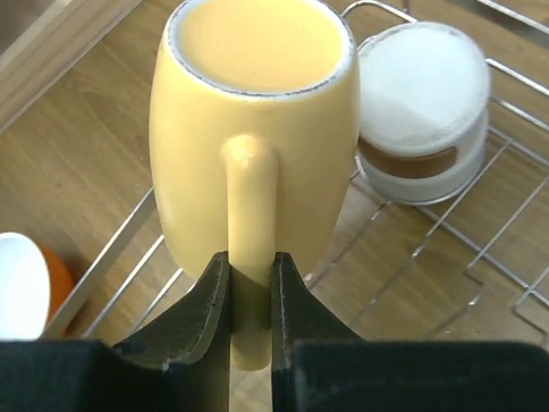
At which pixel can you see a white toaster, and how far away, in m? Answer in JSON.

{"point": null, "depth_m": null}

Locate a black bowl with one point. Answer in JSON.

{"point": null}

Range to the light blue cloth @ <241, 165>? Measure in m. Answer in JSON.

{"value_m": null}

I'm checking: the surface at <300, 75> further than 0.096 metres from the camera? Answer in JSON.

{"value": true}

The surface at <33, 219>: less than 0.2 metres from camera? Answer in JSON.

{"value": false}

